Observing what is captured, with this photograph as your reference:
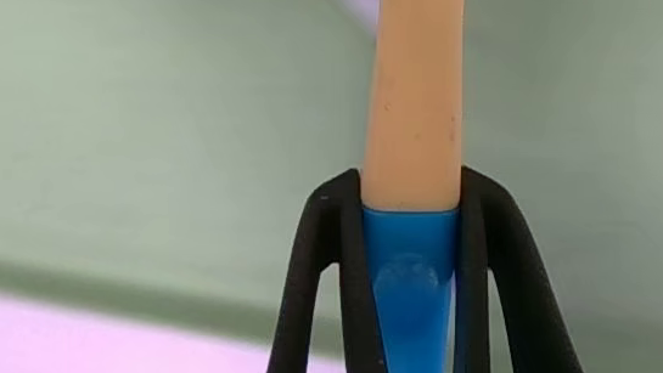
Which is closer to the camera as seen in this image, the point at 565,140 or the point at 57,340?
the point at 565,140

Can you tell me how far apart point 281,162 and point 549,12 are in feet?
0.27

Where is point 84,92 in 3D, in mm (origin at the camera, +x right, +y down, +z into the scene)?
(-73, -27, 237)

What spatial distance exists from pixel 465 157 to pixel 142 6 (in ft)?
0.32

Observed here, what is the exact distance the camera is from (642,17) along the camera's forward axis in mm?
183

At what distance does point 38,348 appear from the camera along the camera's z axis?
282 millimetres

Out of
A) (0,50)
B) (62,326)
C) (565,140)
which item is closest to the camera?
(565,140)

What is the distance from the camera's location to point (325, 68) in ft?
0.69

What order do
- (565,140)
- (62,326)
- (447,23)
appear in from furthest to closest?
(62,326), (565,140), (447,23)

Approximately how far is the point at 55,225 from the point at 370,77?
0.390ft

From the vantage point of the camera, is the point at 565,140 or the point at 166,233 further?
the point at 166,233

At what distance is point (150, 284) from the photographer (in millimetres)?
253

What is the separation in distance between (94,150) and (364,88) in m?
0.09

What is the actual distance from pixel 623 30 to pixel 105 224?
16.1 centimetres

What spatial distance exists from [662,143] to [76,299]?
0.602ft

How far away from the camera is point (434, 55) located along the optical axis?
124 millimetres

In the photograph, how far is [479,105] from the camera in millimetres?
201

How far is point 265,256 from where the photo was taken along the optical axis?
0.24 meters

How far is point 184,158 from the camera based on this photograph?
23.4cm

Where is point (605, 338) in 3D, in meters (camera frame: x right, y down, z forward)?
(0.074, 0.041, 0.211)

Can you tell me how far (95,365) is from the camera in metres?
0.28

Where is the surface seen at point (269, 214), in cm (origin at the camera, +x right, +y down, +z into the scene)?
(-1.8, 0.8, 23.1)

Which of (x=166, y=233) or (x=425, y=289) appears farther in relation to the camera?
(x=166, y=233)
